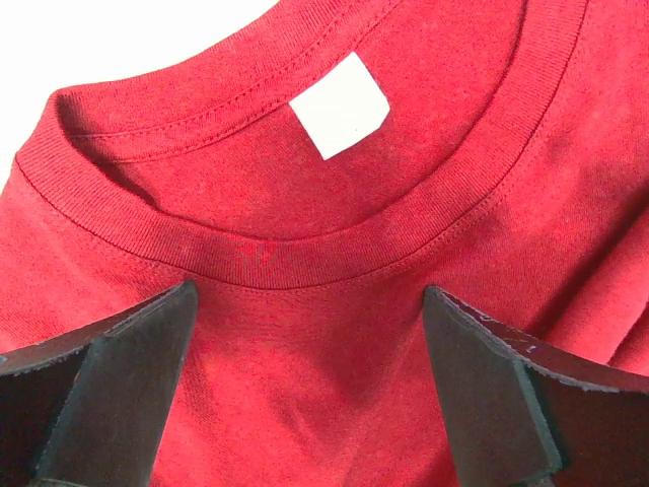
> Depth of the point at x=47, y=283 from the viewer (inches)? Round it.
6 in
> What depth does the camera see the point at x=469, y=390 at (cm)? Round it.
10 cm
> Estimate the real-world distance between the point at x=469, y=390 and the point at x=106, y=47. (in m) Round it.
0.14 m
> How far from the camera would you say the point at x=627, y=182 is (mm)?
148 mm
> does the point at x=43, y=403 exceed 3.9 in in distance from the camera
no
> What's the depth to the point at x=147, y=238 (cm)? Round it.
13 cm
